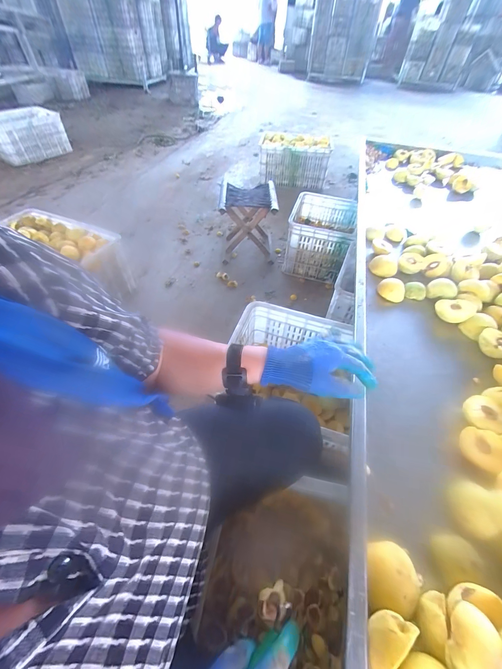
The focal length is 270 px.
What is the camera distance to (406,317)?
67.3 centimetres

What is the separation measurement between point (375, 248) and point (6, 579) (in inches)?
36.42

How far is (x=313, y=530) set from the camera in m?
0.544

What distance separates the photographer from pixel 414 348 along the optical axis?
0.609 meters

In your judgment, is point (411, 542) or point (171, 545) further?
point (411, 542)

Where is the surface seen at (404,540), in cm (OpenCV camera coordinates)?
(20.9, 28.1, 36.5)

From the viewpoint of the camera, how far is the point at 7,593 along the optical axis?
144 mm

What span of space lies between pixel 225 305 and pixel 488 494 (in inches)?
42.55

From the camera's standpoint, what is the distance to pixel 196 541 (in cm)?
25.5

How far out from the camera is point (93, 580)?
171mm

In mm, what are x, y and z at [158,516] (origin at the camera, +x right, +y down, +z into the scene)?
(-78, 153, 225)

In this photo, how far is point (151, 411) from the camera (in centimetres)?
26.5

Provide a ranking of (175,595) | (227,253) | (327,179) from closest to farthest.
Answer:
(175,595)
(227,253)
(327,179)

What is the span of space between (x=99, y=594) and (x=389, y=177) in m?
1.660

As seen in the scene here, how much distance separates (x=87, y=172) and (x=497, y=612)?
119.40 inches

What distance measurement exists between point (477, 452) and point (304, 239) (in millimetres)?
1020

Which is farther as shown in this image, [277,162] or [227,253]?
[277,162]

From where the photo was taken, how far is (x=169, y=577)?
22.5 cm

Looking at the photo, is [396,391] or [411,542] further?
[396,391]

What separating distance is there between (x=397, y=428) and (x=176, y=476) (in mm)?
417

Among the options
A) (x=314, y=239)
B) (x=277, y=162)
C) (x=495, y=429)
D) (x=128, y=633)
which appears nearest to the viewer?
(x=128, y=633)

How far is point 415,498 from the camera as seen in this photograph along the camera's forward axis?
1.338 ft

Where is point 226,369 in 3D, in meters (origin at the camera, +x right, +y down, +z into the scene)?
(-0.036, 0.051, 0.390)
